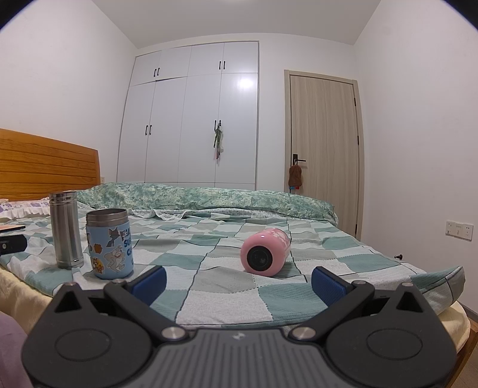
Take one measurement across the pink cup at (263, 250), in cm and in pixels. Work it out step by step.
Real size ≈ 8.0 cm
Edge pixels: (244, 241), (284, 261)
Apparent size = √((284 − 244)² + (261 − 241)²) = 45 px
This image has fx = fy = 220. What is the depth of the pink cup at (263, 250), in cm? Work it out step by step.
Distance from the camera = focal length × real size / apparent size = 220 × 8.0 / 45 = 39.1 cm
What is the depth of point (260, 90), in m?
2.268
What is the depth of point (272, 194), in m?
1.245
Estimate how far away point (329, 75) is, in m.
2.180
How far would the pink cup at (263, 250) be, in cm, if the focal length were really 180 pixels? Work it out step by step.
Distance from the camera = focal length × real size / apparent size = 180 × 8.0 / 45 = 32.0 cm
